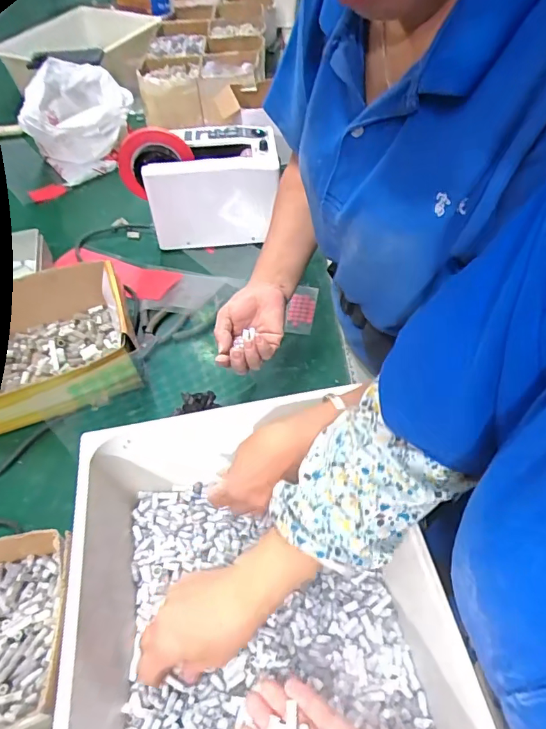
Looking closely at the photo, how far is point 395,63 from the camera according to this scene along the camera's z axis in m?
0.381

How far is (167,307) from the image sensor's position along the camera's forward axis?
69.8 cm

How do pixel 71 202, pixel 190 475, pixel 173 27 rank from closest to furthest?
pixel 190 475 < pixel 71 202 < pixel 173 27

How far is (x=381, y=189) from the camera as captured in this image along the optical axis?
39.5cm

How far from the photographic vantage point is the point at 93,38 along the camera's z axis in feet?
4.586

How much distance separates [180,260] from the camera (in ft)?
2.658

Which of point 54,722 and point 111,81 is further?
point 111,81

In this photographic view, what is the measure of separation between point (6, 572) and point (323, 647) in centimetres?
28.4

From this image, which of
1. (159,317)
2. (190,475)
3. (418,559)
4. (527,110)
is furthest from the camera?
(159,317)

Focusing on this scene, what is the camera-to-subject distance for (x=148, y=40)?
1.207 metres

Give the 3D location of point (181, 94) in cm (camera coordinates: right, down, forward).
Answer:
(-19.7, -57.8, 101.8)

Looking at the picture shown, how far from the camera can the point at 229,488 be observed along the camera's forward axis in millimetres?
420

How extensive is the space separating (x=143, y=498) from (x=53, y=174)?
2.812 ft

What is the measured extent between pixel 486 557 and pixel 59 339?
2.041 feet

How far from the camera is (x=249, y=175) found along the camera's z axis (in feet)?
2.402

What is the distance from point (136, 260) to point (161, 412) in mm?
354

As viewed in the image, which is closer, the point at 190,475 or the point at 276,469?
the point at 276,469

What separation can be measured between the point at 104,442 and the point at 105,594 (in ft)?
0.481

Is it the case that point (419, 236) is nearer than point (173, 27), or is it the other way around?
point (419, 236)

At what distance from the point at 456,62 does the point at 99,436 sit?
16.34 inches

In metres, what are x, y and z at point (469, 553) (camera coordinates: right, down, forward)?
(0.092, 0.088, 0.222)

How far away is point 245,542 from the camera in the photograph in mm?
492

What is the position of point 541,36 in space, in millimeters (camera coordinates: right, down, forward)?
(156, -191, 277)
